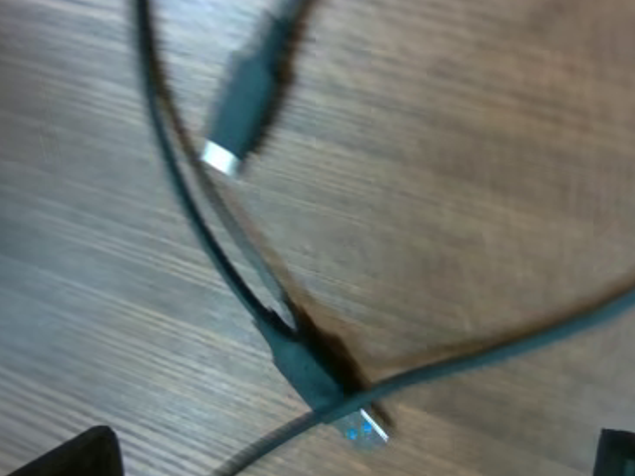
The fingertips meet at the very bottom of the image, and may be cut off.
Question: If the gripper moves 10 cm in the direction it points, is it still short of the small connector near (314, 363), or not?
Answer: No.

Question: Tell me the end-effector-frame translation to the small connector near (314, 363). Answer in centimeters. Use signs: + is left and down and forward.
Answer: +1.4, +2.2, +5.6

